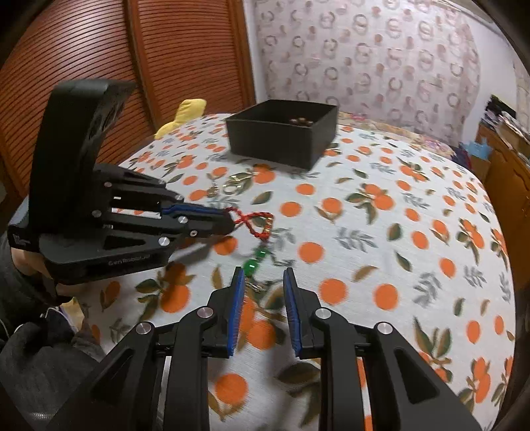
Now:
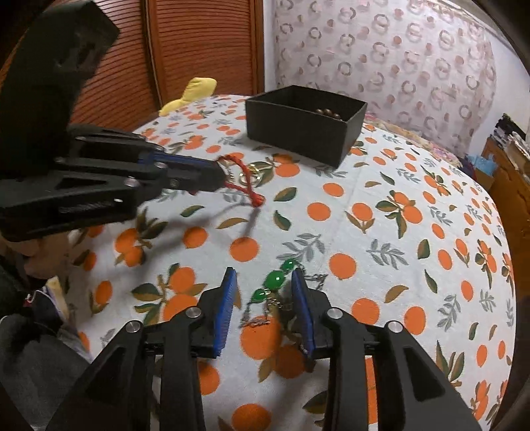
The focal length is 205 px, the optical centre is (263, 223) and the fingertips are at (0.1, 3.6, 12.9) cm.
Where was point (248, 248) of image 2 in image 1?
[228, 244]
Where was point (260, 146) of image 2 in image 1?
[242, 159]
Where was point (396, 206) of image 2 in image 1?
[367, 196]
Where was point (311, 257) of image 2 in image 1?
[282, 247]
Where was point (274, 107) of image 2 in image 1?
[250, 123]
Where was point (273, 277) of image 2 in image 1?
[248, 265]
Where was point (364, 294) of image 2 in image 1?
[331, 275]
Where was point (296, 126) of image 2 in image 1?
[269, 138]
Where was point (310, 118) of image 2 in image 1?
[282, 129]
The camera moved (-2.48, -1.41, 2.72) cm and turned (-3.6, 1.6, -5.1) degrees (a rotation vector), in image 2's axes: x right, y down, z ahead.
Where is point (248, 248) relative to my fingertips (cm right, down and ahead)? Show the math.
In image 1: (228, 244)
Lens distortion: small
Corrected for the turn = (228, 244) rotated by (3.6, -1.6, 5.1) degrees = (221, 228)
Disparity in x = 221 − 248 = -27 px
Pixels from centre = 221 − 263 = -42 px
Depth = (focal length × move right − pixels from centre × move ahead) ÷ disparity = (205 × (-2.48) − (-42) × 2.72) ÷ (-27) = (-508.4 − (-114.24)) ÷ (-27) = -394.16 ÷ (-27) = 14.6 cm
Right of the camera = (x − centre x) × depth ÷ focal length = (248 − 263) × 14.6 ÷ 205 = -1.1 cm
Down from the camera = (y − centre y) × depth ÷ focal length = (248 − 223) × 14.6 ÷ 205 = 1.8 cm
From the fingertips = (right, down, depth) − fingertips = (-1.1, 1.8, 14.6) − (0.1, 3.6, 12.9) = (-1.2, -1.8, 1.7) cm
Between the fingers? no
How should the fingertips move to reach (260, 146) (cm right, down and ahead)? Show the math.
In image 1: (242, 159)
Lens distortion: small
Corrected for the turn = (242, 159) rotated by (3.6, -1.6, 5.1) degrees = (242, 142)
Disparity in x = 242 − 260 = -18 px
Pixels from centre = 242 − 263 = -21 px
Depth = (focal length × move right − pixels from centre × move ahead) ÷ disparity = (205 × (-2.48) − (-21) × 2.72) ÷ (-18) = (-508.4 − (-57.12)) ÷ (-18) = -451.28 ÷ (-18) = 25.1 cm
Right of the camera ≈ -0.4 cm
Down from the camera ≈ -9.9 cm
From the fingertips = (right, down, depth) − fingertips = (-0.4, -9.9, 25.1) − (0.1, 3.6, 12.9) = (-0.5, -13.5, 12.2) cm
Between the fingers? no
